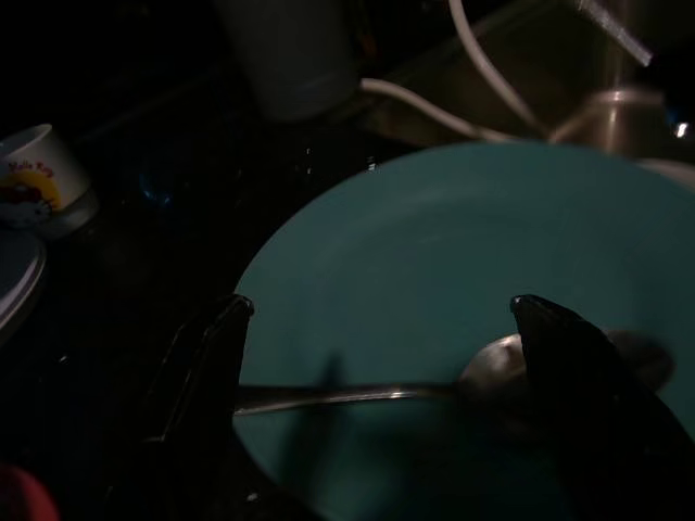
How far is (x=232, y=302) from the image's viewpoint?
0.320ft

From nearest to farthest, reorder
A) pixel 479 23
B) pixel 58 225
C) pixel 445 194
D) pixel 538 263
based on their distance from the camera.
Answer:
pixel 538 263
pixel 445 194
pixel 58 225
pixel 479 23

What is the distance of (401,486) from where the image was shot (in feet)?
0.431

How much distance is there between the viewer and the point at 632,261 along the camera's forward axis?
175mm

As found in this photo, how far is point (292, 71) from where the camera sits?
411 millimetres

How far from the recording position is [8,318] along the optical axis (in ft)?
0.974

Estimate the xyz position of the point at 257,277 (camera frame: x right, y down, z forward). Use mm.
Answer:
(-49, 11, 228)

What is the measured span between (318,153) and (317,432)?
0.265m

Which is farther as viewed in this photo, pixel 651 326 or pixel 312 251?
pixel 312 251

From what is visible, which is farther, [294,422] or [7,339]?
[7,339]

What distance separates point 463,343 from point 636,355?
0.058m

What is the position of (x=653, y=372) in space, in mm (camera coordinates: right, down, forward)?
(92, 36, 133)

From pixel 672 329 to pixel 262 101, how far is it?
40.1 centimetres

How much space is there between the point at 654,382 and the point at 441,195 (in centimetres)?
15.0

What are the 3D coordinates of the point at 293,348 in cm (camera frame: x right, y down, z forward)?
(-2.6, 4.1, 19.3)

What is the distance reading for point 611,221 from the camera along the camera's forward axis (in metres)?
0.194

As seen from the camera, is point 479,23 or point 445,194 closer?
point 445,194

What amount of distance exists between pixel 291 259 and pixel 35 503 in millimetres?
148

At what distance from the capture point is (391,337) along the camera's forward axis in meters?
0.190

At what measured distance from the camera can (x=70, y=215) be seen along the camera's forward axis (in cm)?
39.2

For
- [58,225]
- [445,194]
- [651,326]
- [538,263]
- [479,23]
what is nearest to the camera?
[651,326]

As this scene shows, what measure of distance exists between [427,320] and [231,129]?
37.7 cm

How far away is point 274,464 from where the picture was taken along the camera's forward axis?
0.467 ft
